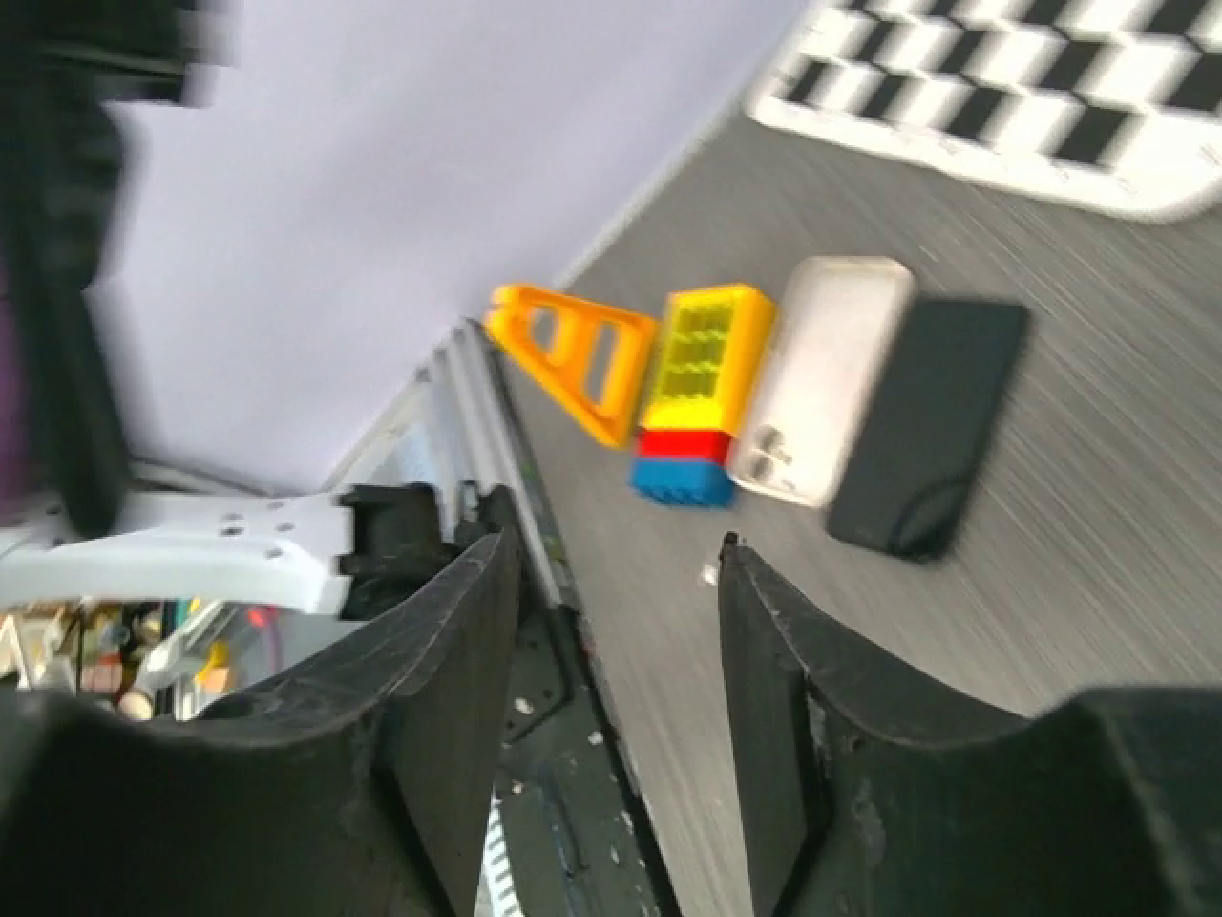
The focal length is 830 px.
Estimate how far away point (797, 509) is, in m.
0.481
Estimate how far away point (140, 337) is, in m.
0.712
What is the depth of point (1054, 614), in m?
0.370
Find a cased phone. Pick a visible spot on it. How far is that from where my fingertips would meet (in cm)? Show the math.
Where the fingertips would meet: at (613, 555), depth ≈ 14.9 cm
Cased phone: at (848, 295), depth ≈ 50.1 cm
Forward = object depth - fingertip depth = 50.1 - 14.9 = 35.2 cm
Right of the fingertips ≈ 13.5 cm
Down from the fingertips ≈ -11.8 cm
Straight-line distance = √(forward² + right² + down²) = √(35.2² + 13.5² + (-11.8)²) = 39.5 cm
